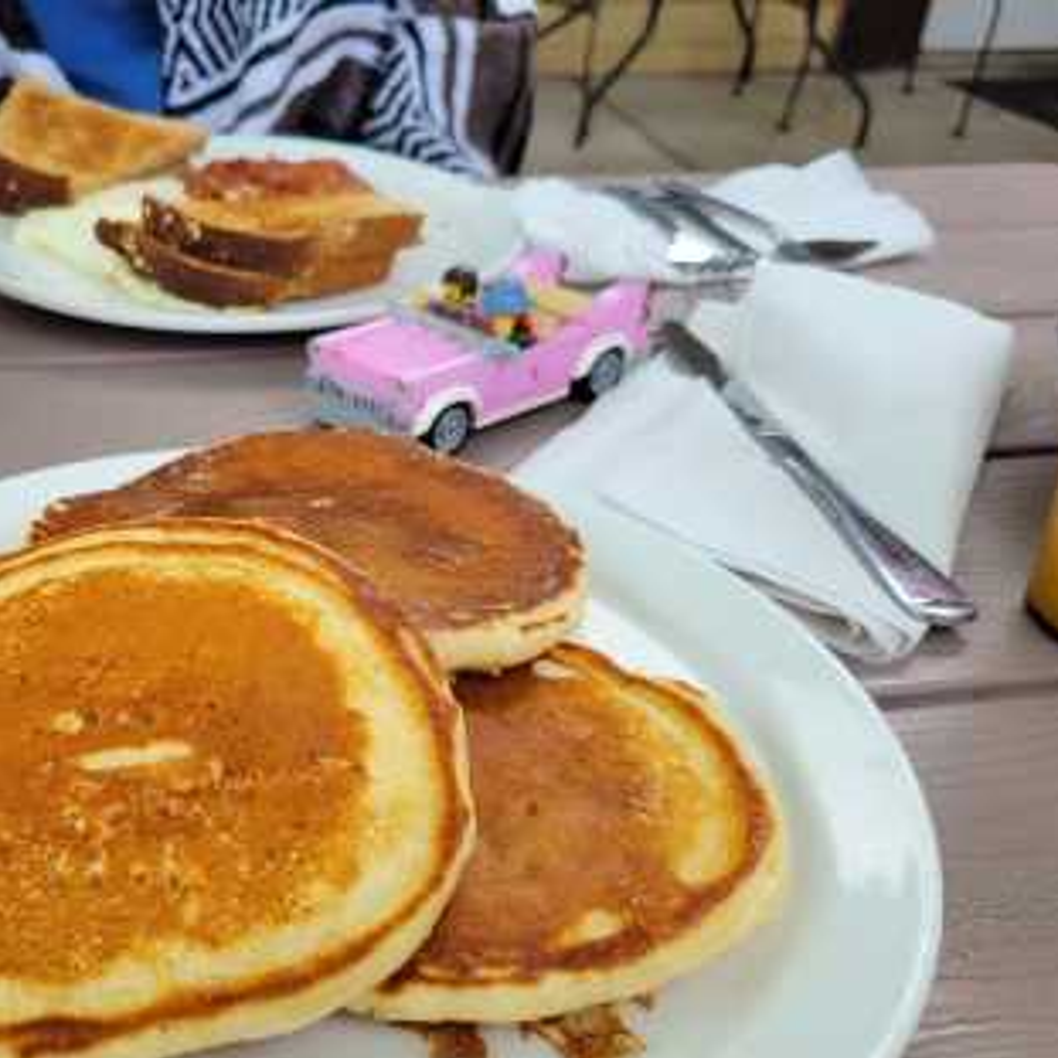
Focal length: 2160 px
[request] If you measured from the camera, would the plate of toast at (202, 219) or the pancake at (96, 807) be closer?
A) the pancake
B) the plate of toast
[reply] A
[request] How much is the distance from the plate of toast at (202, 219) to the pancake at (96, 807)?
A) 19.1 centimeters
B) 36.4 centimeters
[reply] B
[request] Grasp planning: width of the folded napkin at (838, 406)?
A) 14.7 centimeters
B) 48.8 centimeters
C) 26.8 centimeters
[reply] A
[request] Work out how far the folded napkin at (838, 406) is from the camera's viewpoint.
A) 37.6 centimeters
B) 68.3 centimeters
C) 226.2 centimeters
D) 124.3 centimeters
[reply] B
